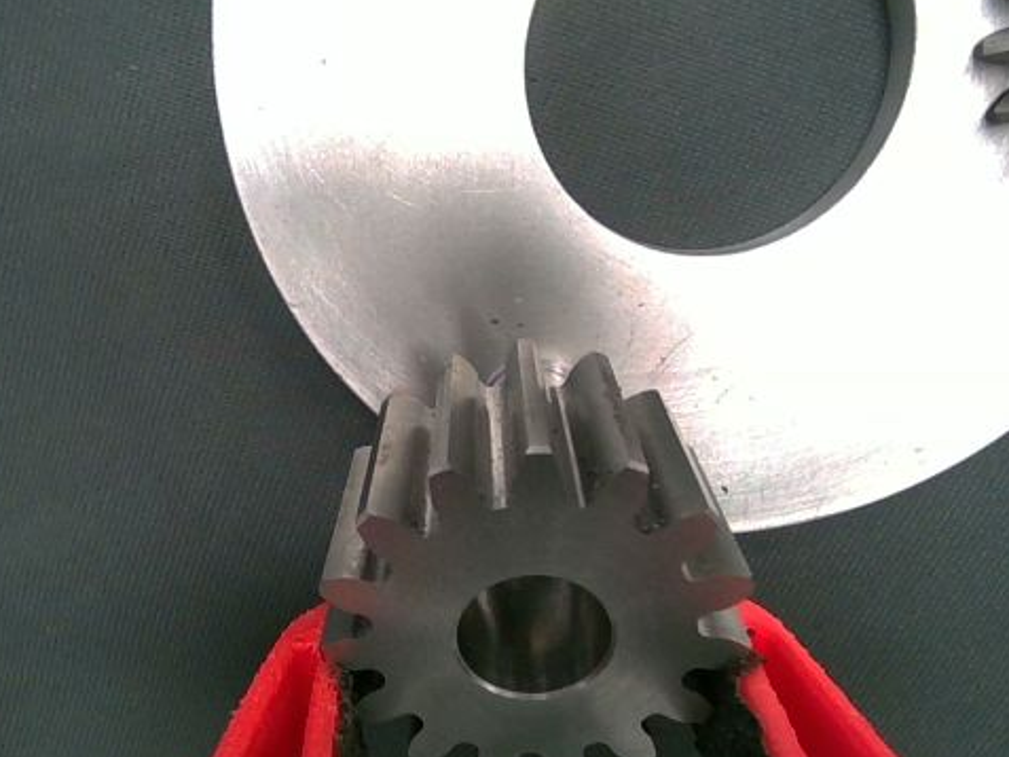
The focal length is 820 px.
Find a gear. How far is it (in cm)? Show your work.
Position in the image: (536, 565)
Edges: (351, 670), (701, 475)
Size in the image = sqrt((701 - 351)**2 + (670 - 475)**2) = 401 px
Physical size ~ 3.9 cm
Distance = focal length * physical size / size in the image = 820 * 3.9 / 401 = 8.0 cm
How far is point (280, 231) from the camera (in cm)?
12.0
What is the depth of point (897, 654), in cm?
13.7
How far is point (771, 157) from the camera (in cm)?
11.5
